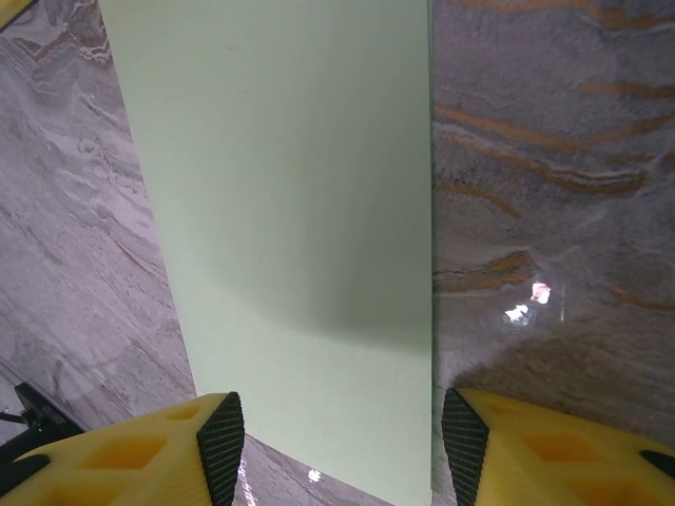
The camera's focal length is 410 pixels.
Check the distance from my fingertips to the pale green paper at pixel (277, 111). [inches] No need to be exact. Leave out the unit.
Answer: 3
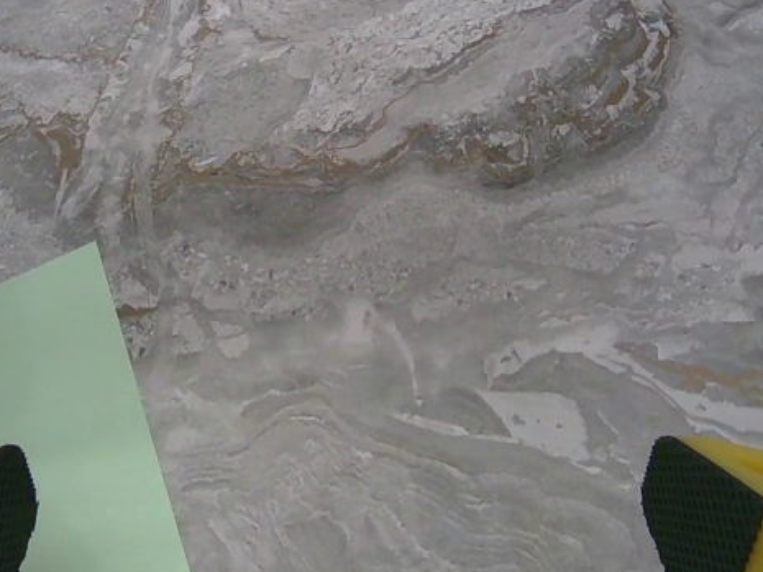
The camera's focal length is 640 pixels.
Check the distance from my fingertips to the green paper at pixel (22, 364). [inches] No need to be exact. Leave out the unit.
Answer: 8
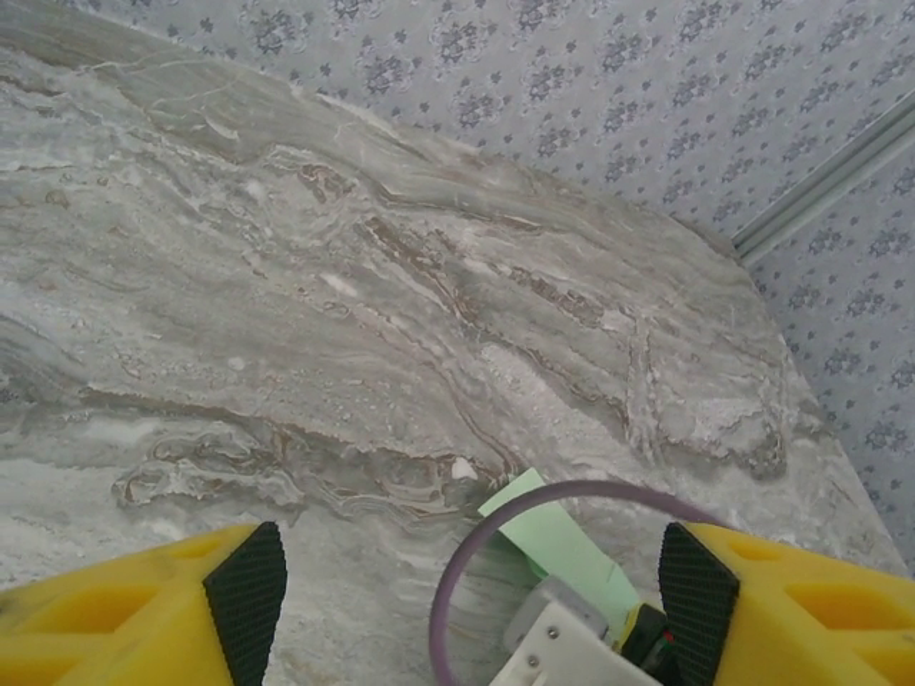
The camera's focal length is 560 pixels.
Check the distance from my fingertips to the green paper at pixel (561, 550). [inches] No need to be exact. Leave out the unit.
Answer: 13
